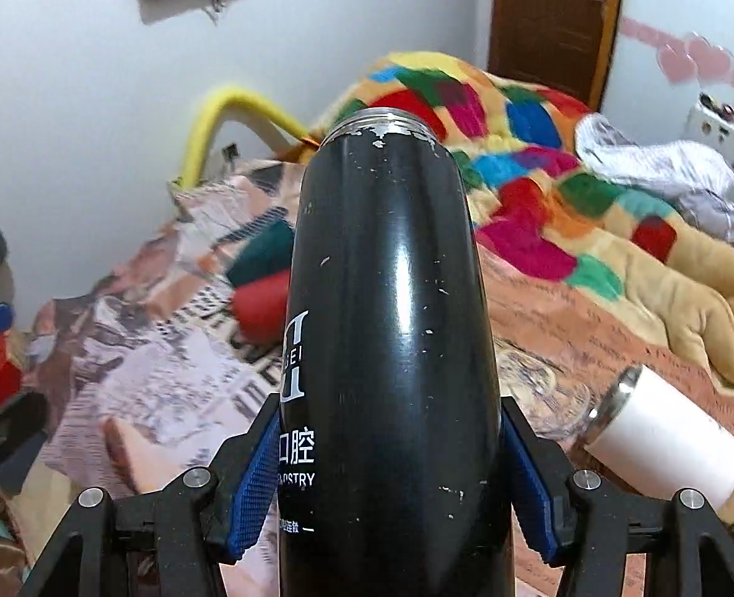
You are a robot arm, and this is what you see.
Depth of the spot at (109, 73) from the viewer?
~0.830 m
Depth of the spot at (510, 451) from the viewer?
~0.085 m
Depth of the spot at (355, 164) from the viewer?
~0.108 m
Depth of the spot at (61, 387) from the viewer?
~0.447 m
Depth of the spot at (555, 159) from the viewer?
~0.702 m
